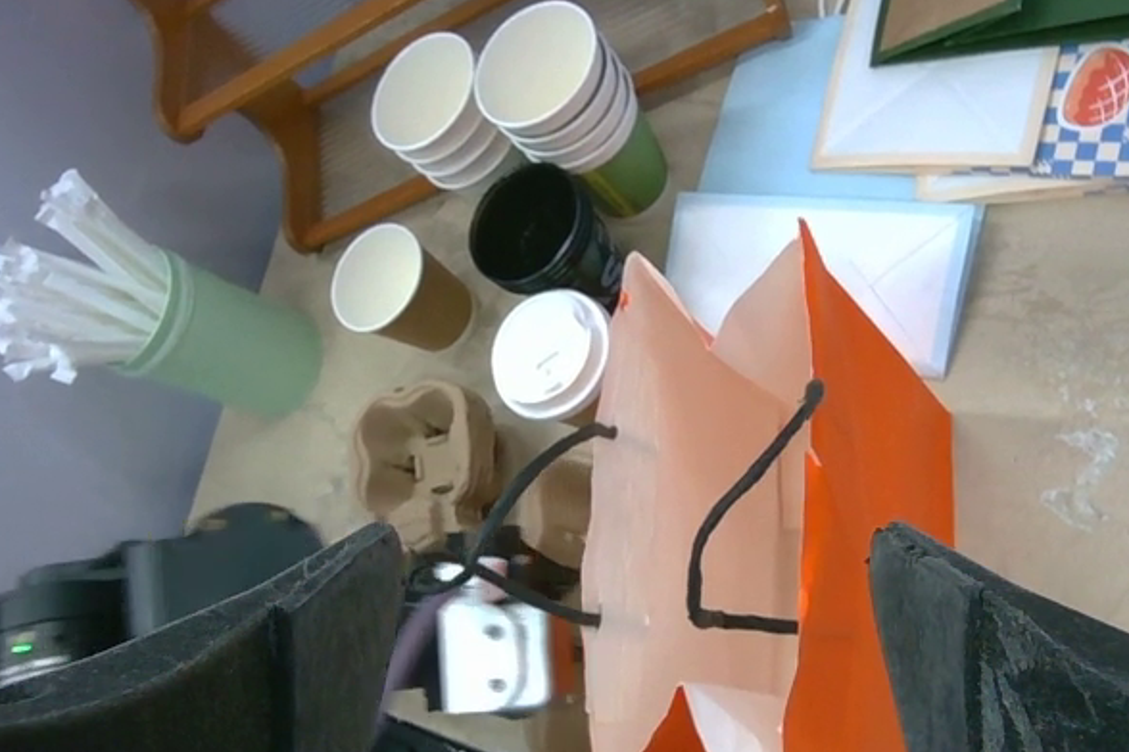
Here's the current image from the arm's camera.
How far are the orange paper bag at pixel (761, 706) and the black cup at pixel (540, 238) from each other in centimetres? A rough figure will do. Digits only.
42
Next: the orange paper bag or the kraft cup at pixel (398, 296), which is closer to the camera?
orange paper bag
What's the straight distance from the kraft cup at pixel (398, 296) over to the white lid at pixel (552, 338) in centimetres? A rough figure will do. Digits only.
15
How wide is the kraft cup at pixel (398, 296), so I know how far to open the claw in centimetres? A rough figure will do. Digits only.
11
Teleop here, how wide is the black cup at pixel (540, 238) so I can set the jaws in centimetres? A rough figure will do. Digits only.
10
How much distance separates the camera from the white lid at pixel (552, 338) in centimetres? A rough figure will do. Digits only.
54
